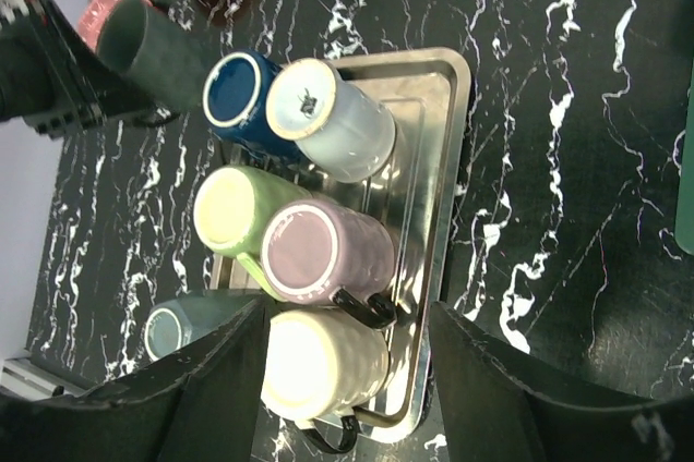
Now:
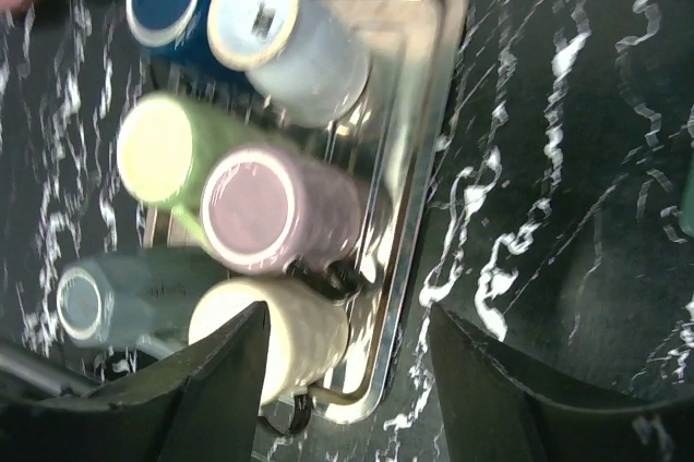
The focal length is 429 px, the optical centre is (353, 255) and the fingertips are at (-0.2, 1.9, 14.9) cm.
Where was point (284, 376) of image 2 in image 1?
[331, 395]
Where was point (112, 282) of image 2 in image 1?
[189, 317]
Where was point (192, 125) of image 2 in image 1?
[254, 187]
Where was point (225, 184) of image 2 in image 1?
[281, 231]
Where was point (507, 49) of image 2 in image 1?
[508, 110]
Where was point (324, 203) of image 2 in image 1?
[362, 243]
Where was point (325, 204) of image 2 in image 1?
[363, 244]
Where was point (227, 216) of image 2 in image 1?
[282, 257]
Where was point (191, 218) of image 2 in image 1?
[252, 262]
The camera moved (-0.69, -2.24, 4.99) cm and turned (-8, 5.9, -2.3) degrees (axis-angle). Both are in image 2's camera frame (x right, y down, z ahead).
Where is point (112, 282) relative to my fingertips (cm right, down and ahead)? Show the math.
Same point in image 1: (189, 317)
Lens distortion: small
Without the rotation = (189, 317) rotated by (8, -5.9, 2.3) degrees = (137, 250)
Shift in y = 250 - 282 = -32 px
Pixels from centre = 250 - 255 = -5 px
Depth = (focal length × move down - pixels from centre × move ahead) / shift = (429 × (-2.24) - (-5) × 4.99) / (-32) = (-960.96 - (-24.95)) / (-32) = -936.01 / (-32) = 29.3 cm
Right of the camera ≈ -16.7 cm
Down from the camera ≈ 1.9 cm
From the fingertips = (right, down, depth) - fingertips = (-16.7, 1.9, 29.3) - (-0.2, 1.9, 14.9) = (-16.5, 0.0, 14.4) cm
If I closed now, would that point be between the fingertips? no
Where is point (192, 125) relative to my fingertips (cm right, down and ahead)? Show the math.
Same point in image 1: (254, 187)
Lens distortion: small, but there's too little parallax to triangulate reliably
Estimated depth ≈ 28.5 cm
Right of the camera = (x - centre x) × depth / focal length = (192 - 353) × 28.5 / 429 = -10.7 cm
Down from the camera = (y - centre y) × depth / focal length = (125 - 255) × 28.5 / 429 = -8.6 cm
From the fingertips = (right, down, depth) - fingertips = (-10.7, -8.6, 28.5) - (-0.2, 1.9, 14.9) = (-10.5, -10.5, 13.6) cm
If I closed now, would that point be between the fingertips? no
